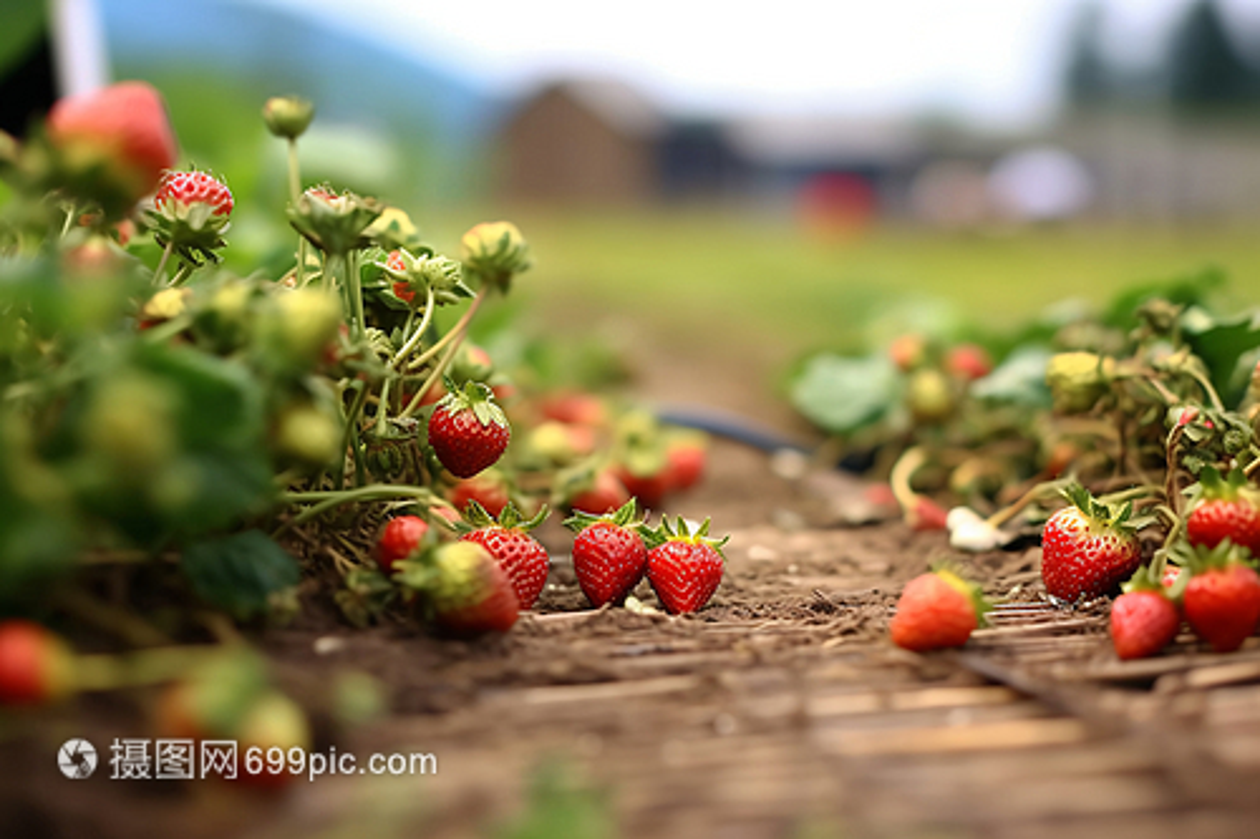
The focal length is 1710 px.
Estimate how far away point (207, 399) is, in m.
0.40
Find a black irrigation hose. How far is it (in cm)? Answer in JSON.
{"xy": [749, 432], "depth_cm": 92.3}
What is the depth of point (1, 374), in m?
0.43
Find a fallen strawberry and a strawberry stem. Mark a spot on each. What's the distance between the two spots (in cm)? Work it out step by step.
Fallen strawberry: at (1087, 547), depth ≈ 51.5 cm
Strawberry stem: at (349, 500), depth ≈ 46.4 cm
Gap in the image plane ≈ 21.5 cm
Depth gap = 51.5 - 46.4 = 5.1 cm
Total distance = √(gap in the image plane² + depth gap²) = √(21.5² + 5.1²) = 22.1 cm
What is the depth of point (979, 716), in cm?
42.8
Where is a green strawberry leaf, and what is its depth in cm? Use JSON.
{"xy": [240, 570], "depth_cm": 43.1}
